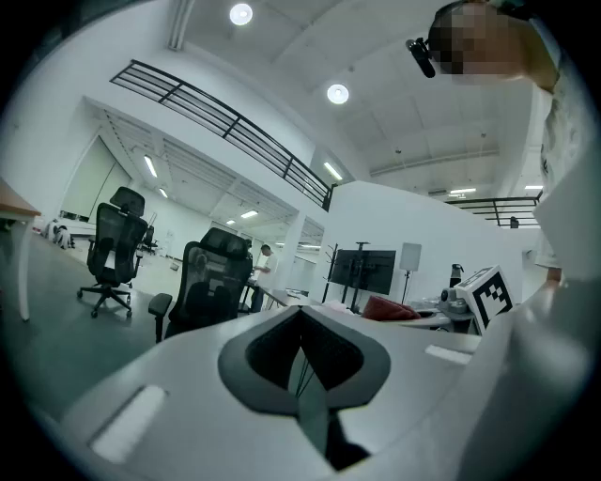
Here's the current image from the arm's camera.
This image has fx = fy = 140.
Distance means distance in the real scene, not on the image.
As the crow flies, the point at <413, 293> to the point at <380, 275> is 0.60 m.
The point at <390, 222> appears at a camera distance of 2.52 m.
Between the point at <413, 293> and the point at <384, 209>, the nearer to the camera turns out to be the point at <413, 293>.
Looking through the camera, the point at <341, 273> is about 2.52 m away.
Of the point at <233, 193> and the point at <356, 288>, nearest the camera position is the point at <356, 288>.
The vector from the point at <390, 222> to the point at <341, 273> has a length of 1.41 m.
